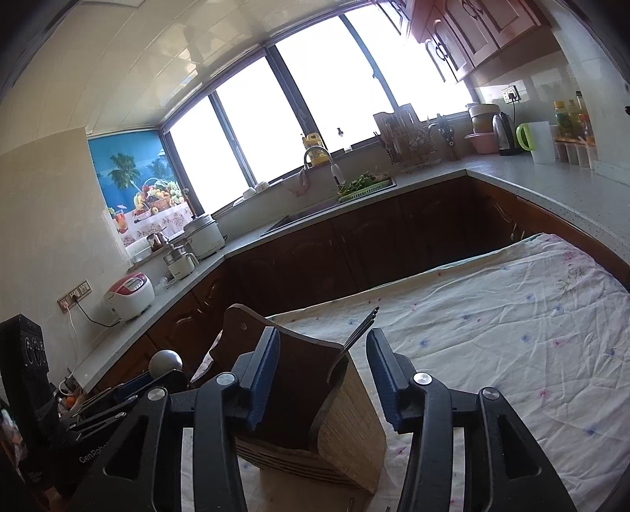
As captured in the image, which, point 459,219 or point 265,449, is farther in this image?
point 459,219

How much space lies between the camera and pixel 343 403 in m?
0.125

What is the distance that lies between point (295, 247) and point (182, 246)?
76.0 cm

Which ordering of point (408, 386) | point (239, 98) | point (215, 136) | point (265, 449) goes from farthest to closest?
point (215, 136) → point (239, 98) → point (265, 449) → point (408, 386)

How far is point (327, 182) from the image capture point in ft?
5.189

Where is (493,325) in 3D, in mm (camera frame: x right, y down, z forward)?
(223, 72, 248)

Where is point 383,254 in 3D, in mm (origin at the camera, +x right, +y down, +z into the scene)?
(316, -80, 1180)

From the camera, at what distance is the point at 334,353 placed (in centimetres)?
14.6

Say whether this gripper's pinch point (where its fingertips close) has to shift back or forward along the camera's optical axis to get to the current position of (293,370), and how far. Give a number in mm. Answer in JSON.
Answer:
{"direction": "forward", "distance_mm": 32}

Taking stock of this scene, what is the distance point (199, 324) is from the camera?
3.700ft

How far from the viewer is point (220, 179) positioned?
78.39 inches

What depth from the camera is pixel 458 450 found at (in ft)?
0.479

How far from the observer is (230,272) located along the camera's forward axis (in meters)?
1.436

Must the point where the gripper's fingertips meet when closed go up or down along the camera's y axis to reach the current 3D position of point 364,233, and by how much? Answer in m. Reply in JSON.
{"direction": "up", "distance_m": 0.215}

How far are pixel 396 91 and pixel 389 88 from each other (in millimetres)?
59

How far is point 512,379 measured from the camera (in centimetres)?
17.4

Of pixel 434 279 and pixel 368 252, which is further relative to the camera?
pixel 368 252

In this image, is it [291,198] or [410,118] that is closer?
[410,118]

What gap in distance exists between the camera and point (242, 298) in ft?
4.871

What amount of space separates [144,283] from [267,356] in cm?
130.9

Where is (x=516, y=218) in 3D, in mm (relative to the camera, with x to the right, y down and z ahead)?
(599, -158, 549)

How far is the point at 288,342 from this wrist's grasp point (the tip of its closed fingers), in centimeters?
3.7

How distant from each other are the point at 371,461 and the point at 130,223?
2.033m

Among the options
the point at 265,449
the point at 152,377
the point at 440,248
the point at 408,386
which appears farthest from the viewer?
the point at 440,248

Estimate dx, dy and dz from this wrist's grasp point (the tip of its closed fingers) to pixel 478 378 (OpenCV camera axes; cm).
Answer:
(17.0, 8.0, 7.1)

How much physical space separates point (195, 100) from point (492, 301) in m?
2.510

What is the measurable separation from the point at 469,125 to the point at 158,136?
8.734ft
